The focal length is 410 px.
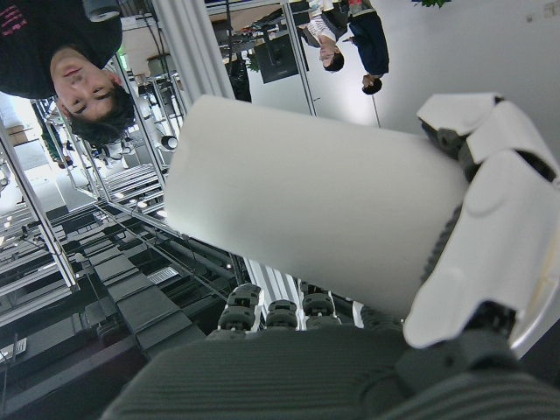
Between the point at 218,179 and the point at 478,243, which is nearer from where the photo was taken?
the point at 478,243

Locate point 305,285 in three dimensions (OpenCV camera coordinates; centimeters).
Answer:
(1.1, 3.2, 17.6)

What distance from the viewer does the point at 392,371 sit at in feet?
0.290

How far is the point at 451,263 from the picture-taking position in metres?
0.089

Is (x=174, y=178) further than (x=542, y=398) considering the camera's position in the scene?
Yes

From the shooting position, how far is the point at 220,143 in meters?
0.138

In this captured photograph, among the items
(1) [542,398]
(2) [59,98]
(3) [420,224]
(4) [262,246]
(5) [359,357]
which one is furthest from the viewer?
(2) [59,98]

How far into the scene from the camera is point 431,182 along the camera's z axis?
0.119 m

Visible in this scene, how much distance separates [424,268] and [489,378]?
4.9cm

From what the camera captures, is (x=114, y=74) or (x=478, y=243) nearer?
(x=478, y=243)

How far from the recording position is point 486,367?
7.5 centimetres

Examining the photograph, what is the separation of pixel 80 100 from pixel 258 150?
3.974 feet

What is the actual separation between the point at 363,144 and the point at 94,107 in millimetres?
1222

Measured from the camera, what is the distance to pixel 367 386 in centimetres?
8.5

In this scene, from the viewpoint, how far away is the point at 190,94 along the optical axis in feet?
1.844

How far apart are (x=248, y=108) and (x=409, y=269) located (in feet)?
0.249

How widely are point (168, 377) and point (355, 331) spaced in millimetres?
47

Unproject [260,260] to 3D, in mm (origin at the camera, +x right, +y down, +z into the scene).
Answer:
(-8, 18, 151)

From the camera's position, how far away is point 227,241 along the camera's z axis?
0.488 ft

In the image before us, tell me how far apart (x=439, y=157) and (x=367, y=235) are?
3.2cm

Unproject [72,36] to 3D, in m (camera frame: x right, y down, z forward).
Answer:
(-0.627, -0.530, 1.211)

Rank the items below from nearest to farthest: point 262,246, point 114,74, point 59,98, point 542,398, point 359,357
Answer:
point 542,398 → point 359,357 → point 262,246 → point 59,98 → point 114,74

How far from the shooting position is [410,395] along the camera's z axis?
0.081m
